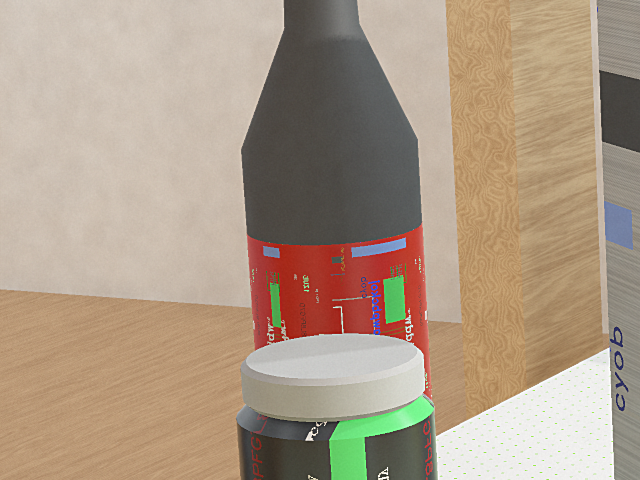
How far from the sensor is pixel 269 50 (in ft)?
14.83

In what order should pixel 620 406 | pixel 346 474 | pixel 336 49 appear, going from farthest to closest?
pixel 336 49 → pixel 620 406 → pixel 346 474

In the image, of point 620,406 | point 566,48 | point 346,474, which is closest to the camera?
point 346,474

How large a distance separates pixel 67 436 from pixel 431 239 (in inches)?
37.31

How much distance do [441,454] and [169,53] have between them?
355.9 centimetres

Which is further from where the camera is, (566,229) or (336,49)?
(566,229)

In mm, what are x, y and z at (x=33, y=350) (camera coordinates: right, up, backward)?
(-567, -219, -4431)

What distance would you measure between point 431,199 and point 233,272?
1.653ft

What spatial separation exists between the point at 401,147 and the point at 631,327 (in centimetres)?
14.5

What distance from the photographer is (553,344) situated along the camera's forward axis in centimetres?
344.0

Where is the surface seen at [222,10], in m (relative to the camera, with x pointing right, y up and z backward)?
(-0.198, 0.467, -4.556)

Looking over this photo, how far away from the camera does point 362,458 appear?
0.75m

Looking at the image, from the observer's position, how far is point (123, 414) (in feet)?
12.93

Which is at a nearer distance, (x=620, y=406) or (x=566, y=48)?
(x=620, y=406)

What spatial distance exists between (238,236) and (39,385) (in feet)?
2.17

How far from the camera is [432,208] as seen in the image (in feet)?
14.47

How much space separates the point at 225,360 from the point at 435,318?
1.513 ft

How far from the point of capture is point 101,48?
4.72 meters

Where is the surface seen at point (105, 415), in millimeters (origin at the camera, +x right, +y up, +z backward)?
(-377, -309, -3941)

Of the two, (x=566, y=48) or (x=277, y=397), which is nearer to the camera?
(x=277, y=397)

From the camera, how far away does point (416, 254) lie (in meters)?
0.95

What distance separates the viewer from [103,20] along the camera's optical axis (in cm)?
470.6

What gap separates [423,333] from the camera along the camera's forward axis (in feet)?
3.16
